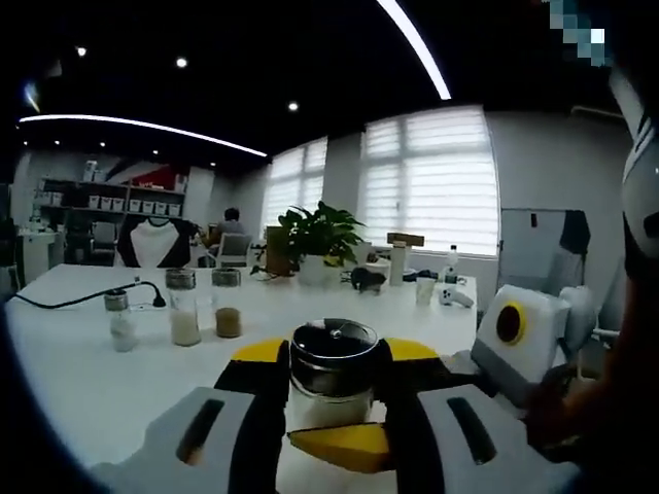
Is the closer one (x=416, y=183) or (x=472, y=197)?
(x=472, y=197)

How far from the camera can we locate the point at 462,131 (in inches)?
73.20

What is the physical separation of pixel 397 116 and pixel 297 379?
9.836 ft

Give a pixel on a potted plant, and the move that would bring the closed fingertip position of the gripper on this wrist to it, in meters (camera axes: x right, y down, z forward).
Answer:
[320,239], offset (-0.063, -0.075, 0.763)

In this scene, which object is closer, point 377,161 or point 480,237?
point 480,237

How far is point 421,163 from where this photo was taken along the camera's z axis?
2.200 metres

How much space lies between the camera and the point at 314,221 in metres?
0.922

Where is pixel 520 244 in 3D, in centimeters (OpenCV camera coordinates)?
(154.3, -0.6, 132.5)

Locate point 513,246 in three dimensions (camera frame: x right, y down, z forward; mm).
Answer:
(1490, 11, 1373)

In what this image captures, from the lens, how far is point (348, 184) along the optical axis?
2.825 metres

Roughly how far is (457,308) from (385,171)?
2185 millimetres

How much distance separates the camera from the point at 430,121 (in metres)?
2.104

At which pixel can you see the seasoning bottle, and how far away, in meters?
[332,379], 0.083 meters

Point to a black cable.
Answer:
[73,303]

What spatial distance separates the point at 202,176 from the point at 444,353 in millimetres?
5467

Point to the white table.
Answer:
(93,381)

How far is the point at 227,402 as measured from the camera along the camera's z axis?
49mm

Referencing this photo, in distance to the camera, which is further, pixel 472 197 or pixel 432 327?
pixel 472 197

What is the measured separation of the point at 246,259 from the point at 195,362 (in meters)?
2.531

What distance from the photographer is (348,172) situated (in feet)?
9.303

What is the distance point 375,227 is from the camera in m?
2.561
